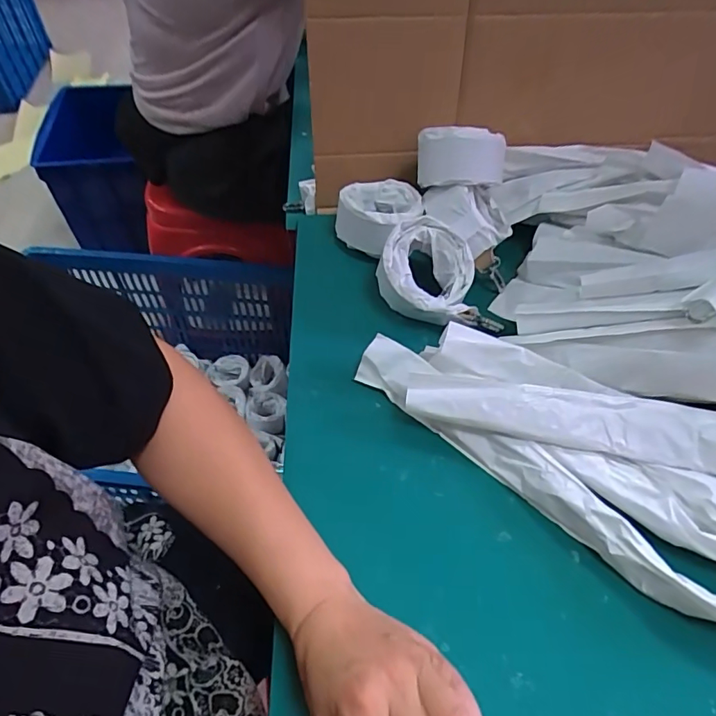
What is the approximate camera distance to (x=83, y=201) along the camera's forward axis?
166.5cm

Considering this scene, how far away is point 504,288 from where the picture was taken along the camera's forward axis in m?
0.548

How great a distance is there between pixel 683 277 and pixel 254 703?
499 millimetres

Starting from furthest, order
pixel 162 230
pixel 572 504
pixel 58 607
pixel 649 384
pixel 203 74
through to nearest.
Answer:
pixel 162 230, pixel 203 74, pixel 649 384, pixel 572 504, pixel 58 607

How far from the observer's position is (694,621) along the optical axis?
355mm

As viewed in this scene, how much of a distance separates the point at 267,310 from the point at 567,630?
36.22 inches

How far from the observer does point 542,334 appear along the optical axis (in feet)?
1.535

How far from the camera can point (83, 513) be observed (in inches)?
9.53

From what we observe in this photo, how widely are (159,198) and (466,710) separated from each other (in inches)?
43.00

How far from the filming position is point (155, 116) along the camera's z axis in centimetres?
89.2

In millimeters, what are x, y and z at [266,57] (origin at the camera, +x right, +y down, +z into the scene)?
(-147, -482, 794)

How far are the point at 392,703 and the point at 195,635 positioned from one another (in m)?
0.220

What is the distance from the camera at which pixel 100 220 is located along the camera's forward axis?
1.673 metres

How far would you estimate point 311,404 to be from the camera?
0.467 meters

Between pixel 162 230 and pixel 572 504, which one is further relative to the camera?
pixel 162 230

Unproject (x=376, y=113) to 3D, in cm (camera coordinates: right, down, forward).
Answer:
(3.2, -42.2, 85.4)

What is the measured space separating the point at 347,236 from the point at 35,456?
1.366 ft

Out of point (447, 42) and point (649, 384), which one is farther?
point (447, 42)

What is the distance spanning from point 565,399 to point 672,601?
156 mm

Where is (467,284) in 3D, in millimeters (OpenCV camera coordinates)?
(107, -72, 486)

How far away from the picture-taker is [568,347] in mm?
441

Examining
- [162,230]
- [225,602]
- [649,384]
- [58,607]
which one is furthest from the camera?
[162,230]

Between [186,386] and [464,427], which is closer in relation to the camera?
[186,386]
